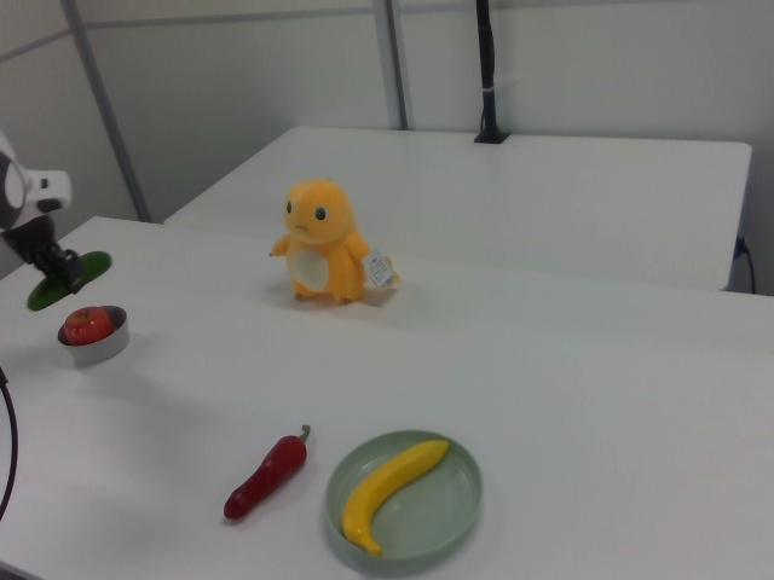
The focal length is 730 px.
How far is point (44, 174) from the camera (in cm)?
109.1
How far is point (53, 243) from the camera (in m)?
1.137
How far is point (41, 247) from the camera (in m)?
1.122
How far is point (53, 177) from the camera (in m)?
1.091
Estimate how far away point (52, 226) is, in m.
1.134
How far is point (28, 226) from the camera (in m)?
1.088
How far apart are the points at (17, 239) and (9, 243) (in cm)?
2.3
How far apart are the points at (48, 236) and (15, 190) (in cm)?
15.9
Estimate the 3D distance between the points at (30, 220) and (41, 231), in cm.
2.3
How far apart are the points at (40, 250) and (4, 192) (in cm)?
21.4
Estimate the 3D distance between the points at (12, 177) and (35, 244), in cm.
16.3
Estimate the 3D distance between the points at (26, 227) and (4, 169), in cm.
14.9
